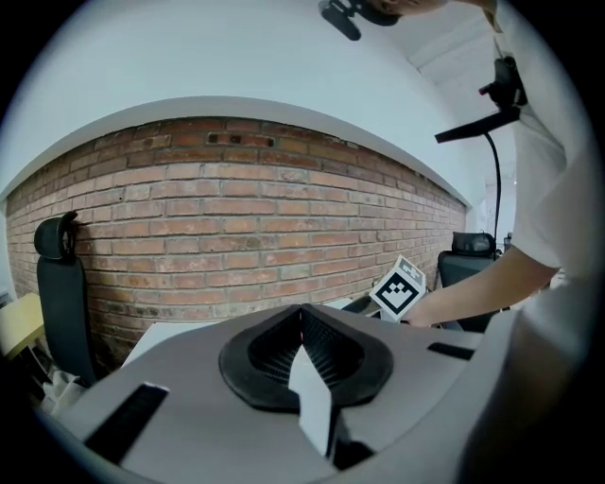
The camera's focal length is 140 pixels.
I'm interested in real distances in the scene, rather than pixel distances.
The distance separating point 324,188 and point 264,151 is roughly 257 millimetres.
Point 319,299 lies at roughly 566 millimetres from the camera.
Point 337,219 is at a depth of 561 millimetres.
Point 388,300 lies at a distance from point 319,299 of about 407 millimetres.
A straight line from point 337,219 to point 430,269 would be 1140 millimetres long.
